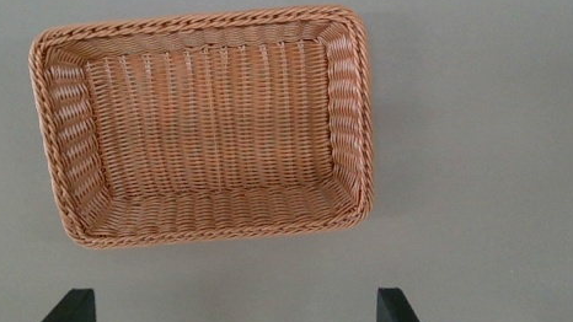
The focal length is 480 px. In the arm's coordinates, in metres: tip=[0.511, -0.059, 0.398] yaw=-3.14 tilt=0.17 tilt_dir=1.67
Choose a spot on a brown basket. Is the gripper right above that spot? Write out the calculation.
Brown basket: at (217, 125)
Spot straight below the gripper: (253, 85)
Error right in the picture ≈ -0.043 m
Error up in the picture ≈ -0.047 m
Picture right, in the arm's axes = (cos(yaw), sin(yaw)) = (cos(-3.14), sin(-3.14)) = (-1.000, -0.002)
Picture up, in the arm's axes = (-sin(yaw), cos(yaw)) = (0.002, -1.000)
Move = error right · picture right + error up · picture up = -0.043 · (-1.000, -0.002) + (-0.047) · (0.002, -1.000) = (0.043, 0.047) m
Goal = tip + move = (0.511, -0.059) + (0.043, 0.047) = (0.554, -0.012) m
Length of the move = √(0.043² + 0.047²) = 0.064 m
Lined up (within 0.02 m)? 0.064 ≥ 0.02, so no
